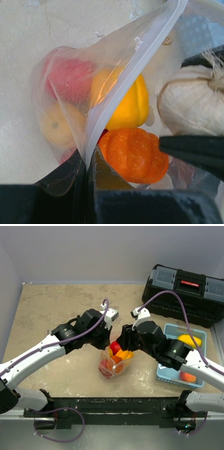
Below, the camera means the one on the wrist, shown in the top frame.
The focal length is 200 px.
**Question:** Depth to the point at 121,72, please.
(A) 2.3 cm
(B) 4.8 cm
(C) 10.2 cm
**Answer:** C

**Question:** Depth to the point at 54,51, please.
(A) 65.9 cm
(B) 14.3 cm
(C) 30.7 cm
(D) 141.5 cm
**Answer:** C

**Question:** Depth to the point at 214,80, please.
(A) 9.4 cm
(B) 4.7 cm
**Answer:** A

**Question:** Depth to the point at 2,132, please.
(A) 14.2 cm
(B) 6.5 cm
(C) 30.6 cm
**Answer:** C

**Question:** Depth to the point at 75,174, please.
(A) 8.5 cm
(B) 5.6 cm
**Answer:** A

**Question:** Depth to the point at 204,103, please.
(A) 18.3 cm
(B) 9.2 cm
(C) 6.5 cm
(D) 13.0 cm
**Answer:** B

